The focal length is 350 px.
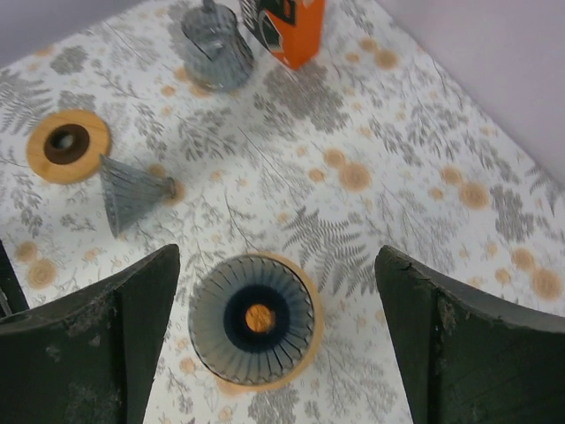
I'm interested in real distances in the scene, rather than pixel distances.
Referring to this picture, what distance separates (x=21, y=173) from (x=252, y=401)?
46.0cm

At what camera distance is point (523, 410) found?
0.214 ft

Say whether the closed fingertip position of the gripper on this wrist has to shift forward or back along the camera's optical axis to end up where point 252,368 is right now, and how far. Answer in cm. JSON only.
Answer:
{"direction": "forward", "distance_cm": 11.7}

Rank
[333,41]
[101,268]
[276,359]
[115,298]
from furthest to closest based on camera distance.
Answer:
1. [333,41]
2. [101,268]
3. [276,359]
4. [115,298]

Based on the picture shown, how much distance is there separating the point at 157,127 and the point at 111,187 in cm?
16.6

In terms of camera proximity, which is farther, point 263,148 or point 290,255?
point 263,148

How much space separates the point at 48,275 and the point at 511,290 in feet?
2.028

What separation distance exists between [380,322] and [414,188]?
0.196 m

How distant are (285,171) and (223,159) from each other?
9.4 cm

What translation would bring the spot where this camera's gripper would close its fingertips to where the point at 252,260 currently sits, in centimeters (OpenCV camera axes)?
(-2.1, 2.0, 13.0)

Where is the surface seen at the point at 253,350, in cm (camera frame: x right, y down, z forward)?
(-2.3, 11.7, 29.6)

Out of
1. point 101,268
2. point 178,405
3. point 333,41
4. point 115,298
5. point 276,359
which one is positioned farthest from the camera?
point 333,41

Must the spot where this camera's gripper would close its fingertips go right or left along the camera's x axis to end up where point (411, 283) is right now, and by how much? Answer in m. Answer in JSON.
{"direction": "right", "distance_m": 0.044}

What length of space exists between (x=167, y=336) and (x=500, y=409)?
42.9 centimetres

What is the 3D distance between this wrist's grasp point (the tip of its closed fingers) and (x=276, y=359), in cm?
15.6

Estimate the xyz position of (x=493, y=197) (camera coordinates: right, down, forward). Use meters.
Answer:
(0.306, -0.023, 0.493)

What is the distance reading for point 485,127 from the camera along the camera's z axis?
528 millimetres

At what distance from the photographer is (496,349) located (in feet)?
0.224

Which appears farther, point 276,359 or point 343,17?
point 343,17

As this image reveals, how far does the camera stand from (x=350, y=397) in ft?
1.364

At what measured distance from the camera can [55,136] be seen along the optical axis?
1.657 ft

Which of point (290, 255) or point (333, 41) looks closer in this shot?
point (290, 255)

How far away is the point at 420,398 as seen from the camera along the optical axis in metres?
0.105

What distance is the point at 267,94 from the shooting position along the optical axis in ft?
1.793

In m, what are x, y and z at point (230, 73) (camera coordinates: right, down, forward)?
(-0.074, -0.205, 0.506)

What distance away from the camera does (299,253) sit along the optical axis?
470mm

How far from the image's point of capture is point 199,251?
0.471m
